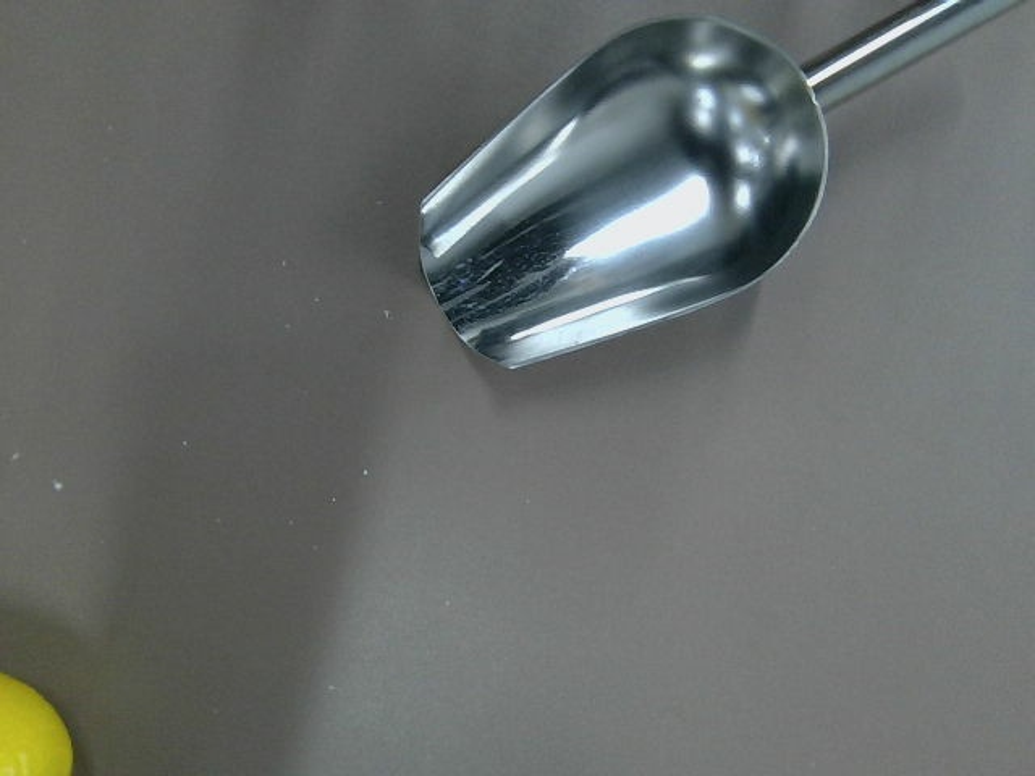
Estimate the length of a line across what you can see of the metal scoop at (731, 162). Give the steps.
Physical size ≈ 9.3 cm
Opposite edges: (620, 35), (797, 238)
Size in the image = √((797 - 620)² + (238 - 35)²) = 269 px
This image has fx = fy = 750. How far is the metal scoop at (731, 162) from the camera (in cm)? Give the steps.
Depth = focal length × physical size / size in the image = 750 × 9.3 / 269 = 25.9 cm
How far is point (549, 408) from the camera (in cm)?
29.8
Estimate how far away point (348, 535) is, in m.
0.296
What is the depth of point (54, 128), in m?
0.285
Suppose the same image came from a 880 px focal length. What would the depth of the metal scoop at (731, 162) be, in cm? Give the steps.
Depth = focal length × physical size / size in the image = 880 × 9.3 / 269 = 30.4 cm
